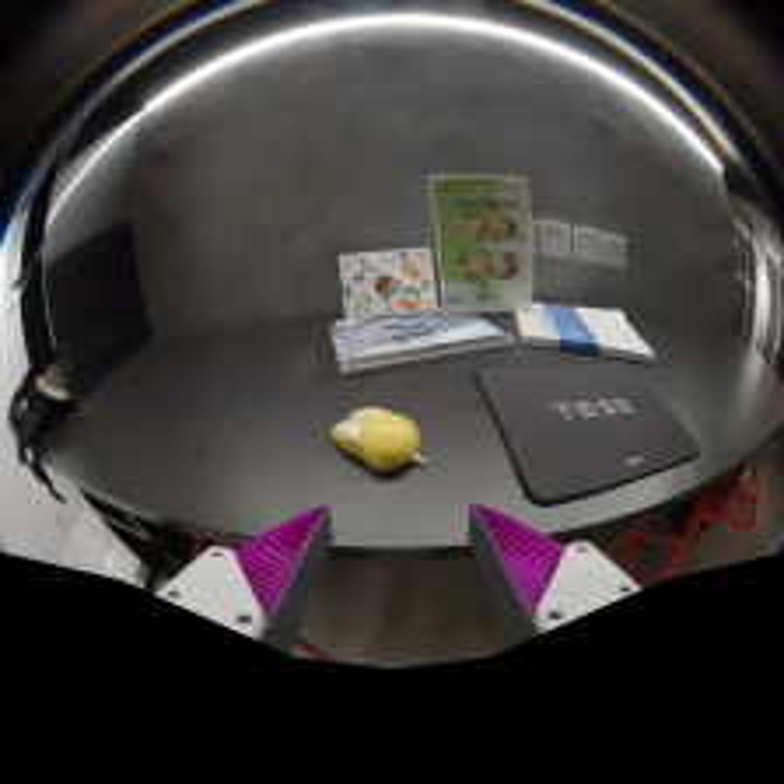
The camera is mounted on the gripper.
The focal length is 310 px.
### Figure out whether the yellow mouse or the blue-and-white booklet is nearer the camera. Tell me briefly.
Should be the yellow mouse.

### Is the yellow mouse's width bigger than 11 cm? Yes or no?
No

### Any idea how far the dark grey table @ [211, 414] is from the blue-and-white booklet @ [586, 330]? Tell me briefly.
I'd say 68.3 cm.

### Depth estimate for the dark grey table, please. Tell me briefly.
38.6 cm from the camera.

